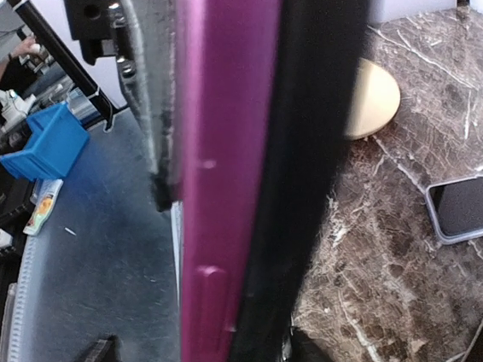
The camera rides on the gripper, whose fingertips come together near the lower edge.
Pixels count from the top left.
How much left-right adjustment before the fingers are lined up with the pale disc?
right 26.1cm

How far must I translate sideways so my jaws align with the phone?
right 29.2cm

How far ahead along the tool axis is the phone from the TCP?
about 16.4cm

Which vertical adjustment, up or down in the camera picture, aims the jaws straight at the pale disc?
up

Looking down the gripper's axis, how far ahead of the tips is the pale disc?
about 33.7cm

